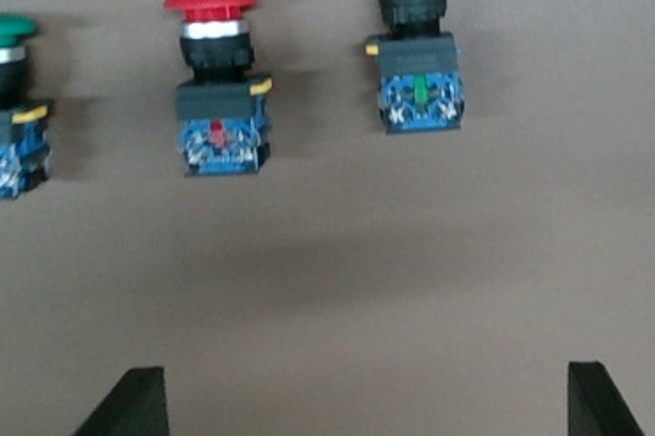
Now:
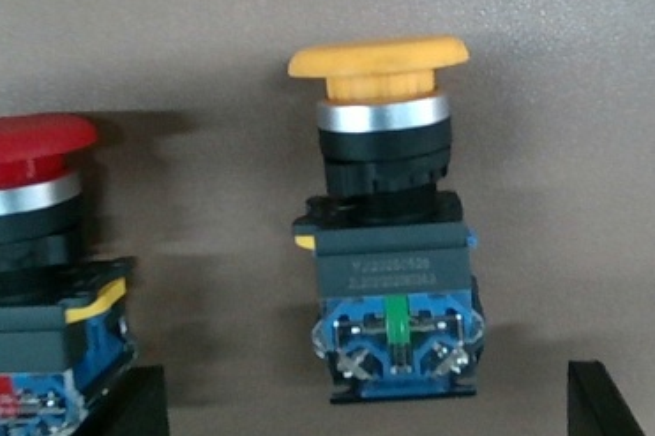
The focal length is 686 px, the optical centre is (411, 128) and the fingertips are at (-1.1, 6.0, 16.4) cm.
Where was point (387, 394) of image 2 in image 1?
[415, 127]
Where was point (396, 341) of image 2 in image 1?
[419, 101]
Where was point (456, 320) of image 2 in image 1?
[450, 89]
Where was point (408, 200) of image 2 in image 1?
[425, 27]
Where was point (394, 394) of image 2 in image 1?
[418, 127]
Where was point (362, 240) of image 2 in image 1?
[402, 47]
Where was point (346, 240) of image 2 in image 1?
[393, 47]
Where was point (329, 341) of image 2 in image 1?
[385, 101]
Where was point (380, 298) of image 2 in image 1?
[412, 77]
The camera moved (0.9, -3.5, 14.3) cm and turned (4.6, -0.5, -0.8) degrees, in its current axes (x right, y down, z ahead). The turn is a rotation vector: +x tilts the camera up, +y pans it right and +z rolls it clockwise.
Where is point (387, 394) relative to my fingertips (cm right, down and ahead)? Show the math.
In image 1: (415, 127)
Lens distortion: small
Corrected for the turn = (415, 127) rotated by (-4.6, 0.5, 0.8) degrees = (421, 182)
Shift in y = 182 − 394 = -212 px
Pixels from centre = 182 − 128 = 54 px
Depth = (focal length × move down − pixels from centre × move ahead) ÷ shift = (686 × (-3.5) − 54 × 14.3) ÷ (-212) = (-2401 − 772.2) ÷ (-212) = -3173.2 ÷ (-212) = 15.0 cm
Right of the camera = (x − centre x) × depth ÷ focal length = (387 − 411) × 15.0 ÷ 686 = -0.5 cm
Down from the camera = (y − centre y) × depth ÷ focal length = (394 − 128) × 15.0 ÷ 686 = 5.8 cm
From the fingertips = (right, down, depth) − fingertips = (-0.5, 5.8, 15.0) − (-1.1, 6.0, 16.4) = (0.6, -0.2, -1.4) cm
Would the fingertips close on that exact spot? yes
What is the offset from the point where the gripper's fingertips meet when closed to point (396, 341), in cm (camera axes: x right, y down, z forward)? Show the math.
In image 1: (419, 101)
Lens distortion: small
Corrected for the turn = (419, 101) rotated by (-4.6, 0.5, 0.8) degrees = (425, 156)
Shift in y = 156 − 341 = -185 px
Pixels from centre = 156 − 128 = 28 px
Depth = (focal length × move down − pixels from centre × move ahead) ÷ shift = (686 × (-3.5) − 28 × 14.3) ÷ (-185) = (-2401 − 400.4) ÷ (-185) = -2801.4 ÷ (-185) = 15.1 cm
Right of the camera = (x − centre x) × depth ÷ focal length = (396 − 411) × 15.1 ÷ 686 = -0.3 cm
Down from the camera = (y − centre y) × depth ÷ focal length = (341 − 128) × 15.1 ÷ 686 = 4.7 cm
From the fingertips = (right, down, depth) − fingertips = (-0.3, 4.7, 15.1) − (-1.1, 6.0, 16.4) = (0.8, -1.3, -1.3) cm
Would the fingertips close on that exact spot? maybe
